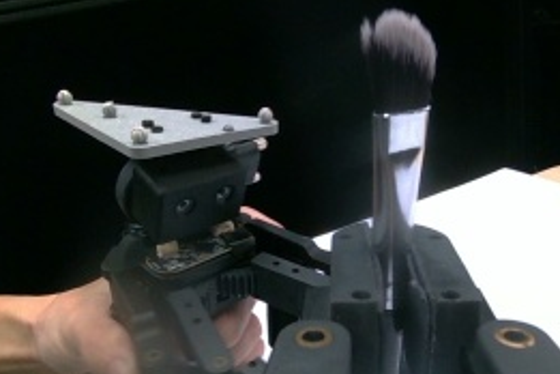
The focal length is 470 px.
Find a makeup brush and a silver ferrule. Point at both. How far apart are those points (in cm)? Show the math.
Makeup brush: at (398, 44), depth ≈ 7.3 cm
Silver ferrule: at (400, 130), depth ≈ 7.8 cm
Difference across the image ≈ 1.2 cm
Depth difference = 7.8 - 7.3 = 0.5 cm
Straight-line distance = sqrt(difference across the image^2 + depth difference^2) = sqrt(1.2^2 + 0.5^2) = 1.3 cm
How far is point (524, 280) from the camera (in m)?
0.391
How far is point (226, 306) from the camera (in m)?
0.220
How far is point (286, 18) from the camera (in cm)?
110.8
